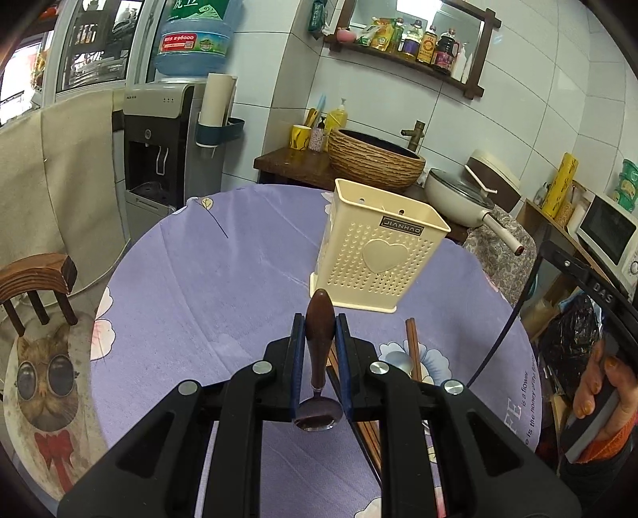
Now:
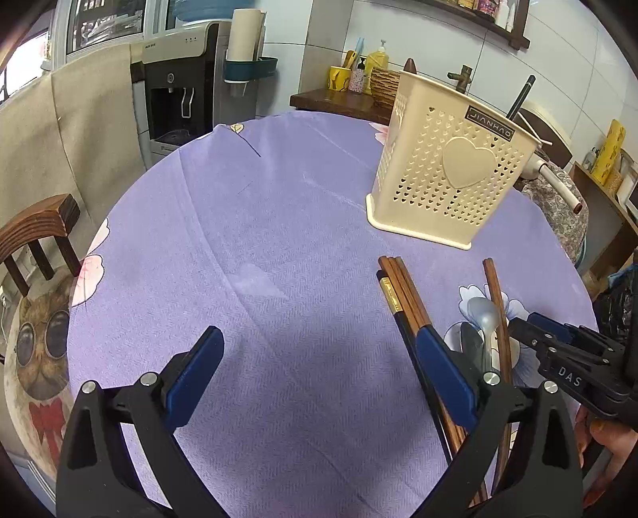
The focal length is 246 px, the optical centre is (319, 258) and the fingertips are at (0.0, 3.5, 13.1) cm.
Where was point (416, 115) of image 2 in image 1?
[341, 227]
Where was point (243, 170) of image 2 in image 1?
[213, 250]
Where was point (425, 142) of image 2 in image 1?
[349, 245]
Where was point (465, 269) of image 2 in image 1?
[388, 329]
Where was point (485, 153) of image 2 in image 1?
[397, 247]
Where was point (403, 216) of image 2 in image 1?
[336, 293]
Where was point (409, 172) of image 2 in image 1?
[337, 265]
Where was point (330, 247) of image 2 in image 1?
[281, 319]
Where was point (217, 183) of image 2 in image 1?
[193, 262]
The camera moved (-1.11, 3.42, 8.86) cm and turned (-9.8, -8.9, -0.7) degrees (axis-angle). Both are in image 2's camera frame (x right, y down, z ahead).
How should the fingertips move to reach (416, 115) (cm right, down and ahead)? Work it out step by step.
In image 1: (341, 227)
Lens distortion: too large to triangulate
Depth by eye ~ 15.5 cm
Right of the camera ~ 7.5 cm
Down from the camera ~ -11.0 cm
From the fingertips = (right, down, depth) - fingertips = (7.5, -11.0, 15.5) - (0.0, 3.5, 13.1) = (7.5, -14.5, 2.4) cm
Would closing now pinch that exact spot? no
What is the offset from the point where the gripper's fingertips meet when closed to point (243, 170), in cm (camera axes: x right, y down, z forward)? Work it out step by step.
In image 1: (213, 250)
Lens distortion: too large to triangulate
Depth by eye ~ 27.7 cm
Right of the camera ~ -9.2 cm
Down from the camera ~ -10.7 cm
From the fingertips = (right, down, depth) - fingertips = (-9.2, -10.7, 27.7) - (0.0, 3.5, 13.1) = (-9.2, -14.2, 14.6) cm
Would closing now pinch that exact spot? no
